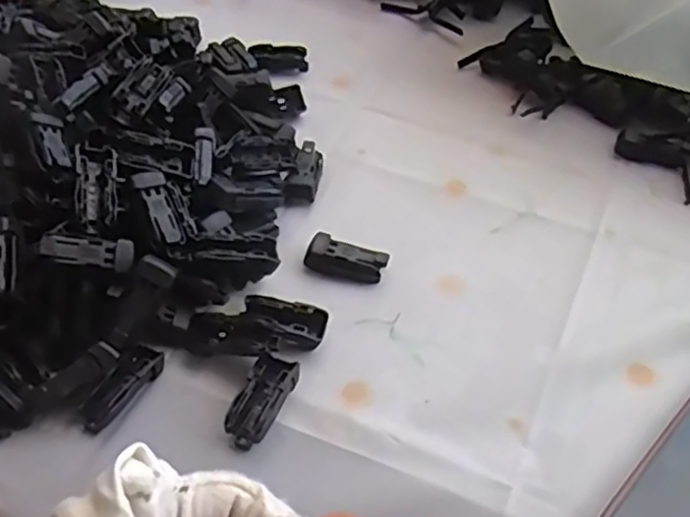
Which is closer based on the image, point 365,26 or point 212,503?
point 212,503

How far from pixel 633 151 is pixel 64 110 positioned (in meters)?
0.377

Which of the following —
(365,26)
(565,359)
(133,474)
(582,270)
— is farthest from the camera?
(365,26)

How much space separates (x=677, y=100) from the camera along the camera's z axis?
1.611ft

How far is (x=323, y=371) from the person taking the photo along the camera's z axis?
1.186 feet

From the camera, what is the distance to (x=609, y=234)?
43.0 cm

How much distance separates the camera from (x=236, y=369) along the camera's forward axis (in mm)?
366

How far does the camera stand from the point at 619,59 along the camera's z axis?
495 mm

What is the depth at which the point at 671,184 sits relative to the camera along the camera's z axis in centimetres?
46.7

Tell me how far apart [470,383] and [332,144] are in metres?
0.204

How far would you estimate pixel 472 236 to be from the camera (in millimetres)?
432

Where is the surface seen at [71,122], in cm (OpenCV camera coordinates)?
(-16.4, -8.1, 41.3)

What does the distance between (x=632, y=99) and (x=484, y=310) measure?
0.738 feet

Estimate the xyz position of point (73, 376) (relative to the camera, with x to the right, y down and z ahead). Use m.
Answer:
(-0.132, 0.057, 0.335)

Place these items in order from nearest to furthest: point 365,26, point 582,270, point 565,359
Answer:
1. point 565,359
2. point 582,270
3. point 365,26

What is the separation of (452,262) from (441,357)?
69 millimetres

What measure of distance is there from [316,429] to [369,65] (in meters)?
0.326

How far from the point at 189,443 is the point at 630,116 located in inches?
15.20

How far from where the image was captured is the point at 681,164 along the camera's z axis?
477 millimetres

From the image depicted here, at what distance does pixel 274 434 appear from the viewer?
1.100 feet

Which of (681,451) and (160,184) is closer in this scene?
(681,451)

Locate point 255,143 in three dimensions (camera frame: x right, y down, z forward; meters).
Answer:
(-0.056, -0.071, 0.429)

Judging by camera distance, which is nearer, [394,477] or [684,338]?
[394,477]
